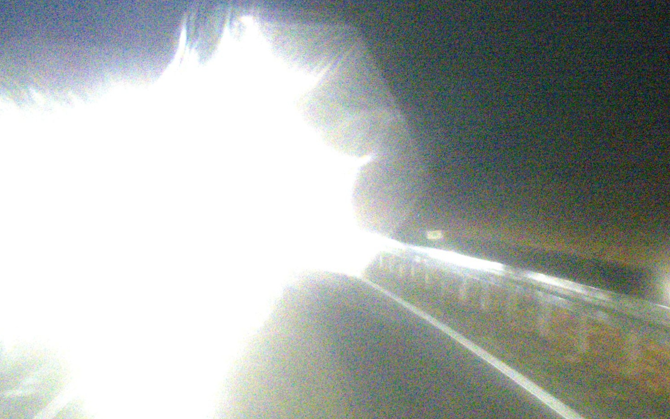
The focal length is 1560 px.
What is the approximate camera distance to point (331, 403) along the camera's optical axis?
11.7m

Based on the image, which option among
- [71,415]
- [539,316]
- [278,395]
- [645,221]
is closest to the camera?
[71,415]

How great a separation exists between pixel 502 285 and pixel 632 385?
8.22 m

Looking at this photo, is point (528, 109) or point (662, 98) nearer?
point (662, 98)

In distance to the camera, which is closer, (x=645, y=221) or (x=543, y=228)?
(x=645, y=221)

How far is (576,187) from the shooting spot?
2803 cm

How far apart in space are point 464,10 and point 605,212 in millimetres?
22912

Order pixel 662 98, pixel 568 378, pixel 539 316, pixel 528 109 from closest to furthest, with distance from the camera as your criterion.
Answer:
1. pixel 568 378
2. pixel 539 316
3. pixel 662 98
4. pixel 528 109

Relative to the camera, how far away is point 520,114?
4398cm

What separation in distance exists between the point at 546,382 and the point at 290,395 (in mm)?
2212

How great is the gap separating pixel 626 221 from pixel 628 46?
972cm

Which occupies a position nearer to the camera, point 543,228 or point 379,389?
point 379,389

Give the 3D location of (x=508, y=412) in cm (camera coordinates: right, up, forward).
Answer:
(125, -146, 1131)

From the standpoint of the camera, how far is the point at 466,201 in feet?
135

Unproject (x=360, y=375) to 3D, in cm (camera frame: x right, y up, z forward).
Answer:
(22, -141, 1335)

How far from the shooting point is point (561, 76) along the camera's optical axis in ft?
116

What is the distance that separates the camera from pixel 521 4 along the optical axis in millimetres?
33619

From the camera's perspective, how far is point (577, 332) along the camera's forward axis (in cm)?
1671

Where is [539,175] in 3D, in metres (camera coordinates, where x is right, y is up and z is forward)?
(4.67, 0.78, 35.63)

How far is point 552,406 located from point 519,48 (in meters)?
30.5

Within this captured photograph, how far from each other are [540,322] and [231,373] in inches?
222

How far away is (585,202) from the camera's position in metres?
26.1

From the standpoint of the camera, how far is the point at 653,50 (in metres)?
28.6
